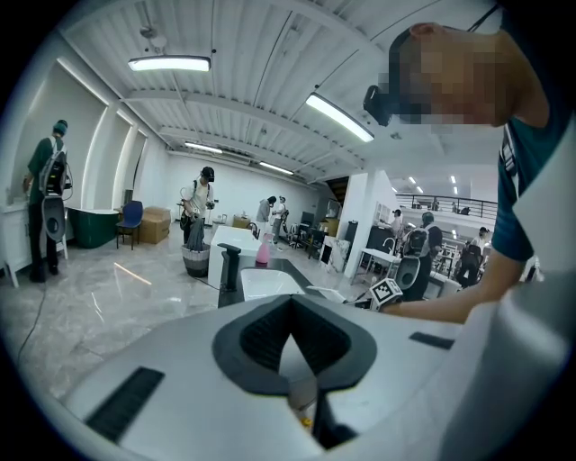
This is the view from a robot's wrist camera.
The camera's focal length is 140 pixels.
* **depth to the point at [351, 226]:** 136 inches
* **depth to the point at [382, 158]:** 97 inches
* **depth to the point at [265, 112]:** 78 inches
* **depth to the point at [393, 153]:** 86 inches
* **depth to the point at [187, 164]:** 152 inches
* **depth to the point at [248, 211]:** 194 inches
